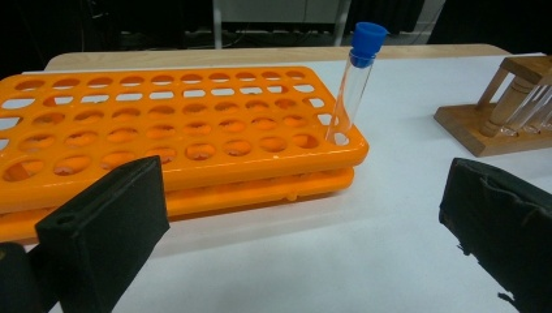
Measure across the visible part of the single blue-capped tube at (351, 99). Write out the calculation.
Actual span ≈ 7.2 cm
Edge pixels: (339, 143), (373, 24)
Span in pixels = √((373 − 339)² + (143 − 24)²) = 124 px
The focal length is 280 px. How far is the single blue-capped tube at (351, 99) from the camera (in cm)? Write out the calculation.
Distance from the camera = focal length × actual span / span in pixels = 280 × 7.2 / 124 = 16.3 cm
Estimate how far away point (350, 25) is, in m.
2.257
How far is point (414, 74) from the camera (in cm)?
39.7
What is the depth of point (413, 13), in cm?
234.3
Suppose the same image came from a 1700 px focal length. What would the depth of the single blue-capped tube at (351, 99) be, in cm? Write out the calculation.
Distance from the camera = focal length × actual span / span in pixels = 1700 × 7.2 / 124 = 98.7 cm
